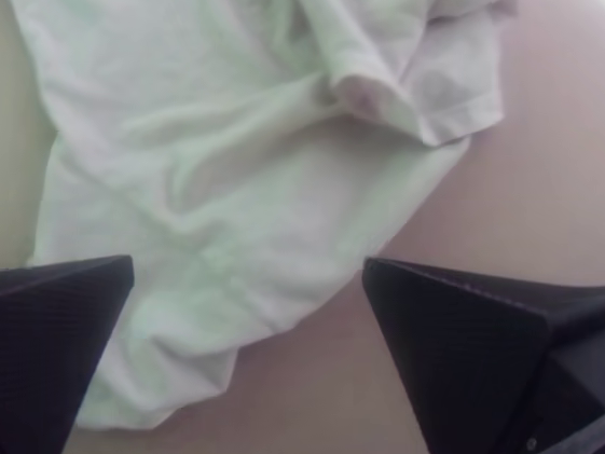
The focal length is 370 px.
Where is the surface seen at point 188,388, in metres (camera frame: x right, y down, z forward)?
(-0.057, 0.088, 0.177)

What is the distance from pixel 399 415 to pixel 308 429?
5.7 cm

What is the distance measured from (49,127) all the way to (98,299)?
19.6 centimetres

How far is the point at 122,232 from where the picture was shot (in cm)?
20.4

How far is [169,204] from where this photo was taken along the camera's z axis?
20.8 centimetres

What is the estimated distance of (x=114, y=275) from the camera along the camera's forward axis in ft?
0.29

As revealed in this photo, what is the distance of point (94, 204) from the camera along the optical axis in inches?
8.04

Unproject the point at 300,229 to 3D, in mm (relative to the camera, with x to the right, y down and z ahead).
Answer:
(-1, 1, 195)

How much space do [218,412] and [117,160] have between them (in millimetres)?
168

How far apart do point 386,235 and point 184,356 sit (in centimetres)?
12.6

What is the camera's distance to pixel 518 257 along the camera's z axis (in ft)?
0.74

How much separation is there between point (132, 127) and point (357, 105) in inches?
5.48

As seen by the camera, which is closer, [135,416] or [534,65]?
[135,416]

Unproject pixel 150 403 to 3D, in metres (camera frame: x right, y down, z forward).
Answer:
(-0.078, 0.100, 0.174)

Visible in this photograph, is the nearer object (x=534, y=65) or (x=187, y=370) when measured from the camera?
(x=187, y=370)

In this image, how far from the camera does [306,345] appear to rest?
208mm

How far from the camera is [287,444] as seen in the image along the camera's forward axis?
0.20 metres

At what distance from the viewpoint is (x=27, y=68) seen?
20.7 centimetres

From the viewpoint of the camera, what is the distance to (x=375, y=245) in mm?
196

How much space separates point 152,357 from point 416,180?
177 millimetres
